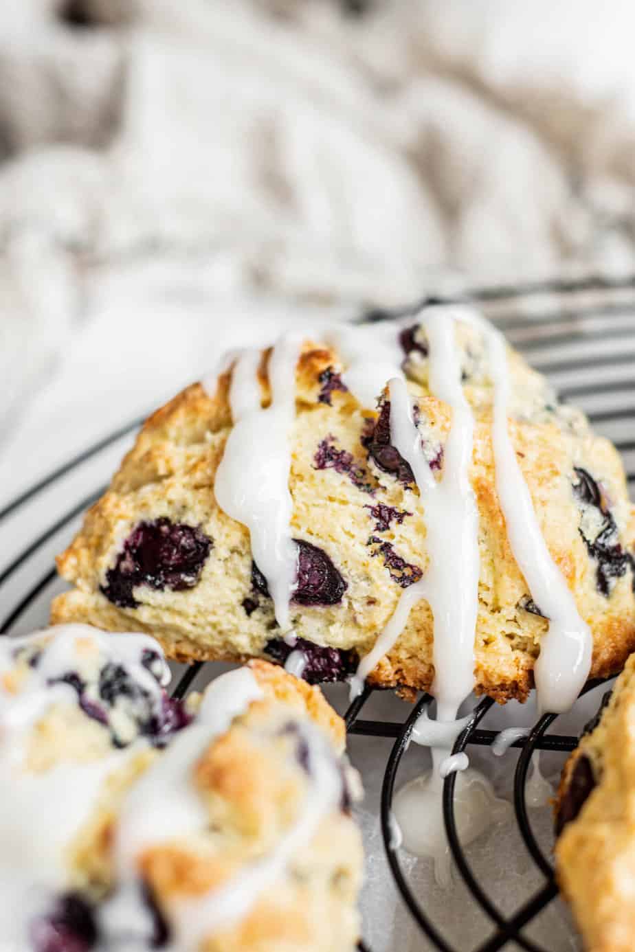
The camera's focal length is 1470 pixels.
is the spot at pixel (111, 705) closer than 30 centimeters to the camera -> Yes.
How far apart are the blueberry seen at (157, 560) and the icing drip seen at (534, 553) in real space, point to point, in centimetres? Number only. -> 4.8
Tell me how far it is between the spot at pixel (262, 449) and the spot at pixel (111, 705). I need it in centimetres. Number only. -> 3.9
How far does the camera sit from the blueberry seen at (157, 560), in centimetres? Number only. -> 18.8
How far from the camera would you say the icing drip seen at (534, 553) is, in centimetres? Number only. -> 18.1
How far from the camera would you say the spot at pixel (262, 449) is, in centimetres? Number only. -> 18.6
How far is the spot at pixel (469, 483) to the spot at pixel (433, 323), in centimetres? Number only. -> 2.7
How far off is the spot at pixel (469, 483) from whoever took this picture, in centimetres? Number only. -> 18.4
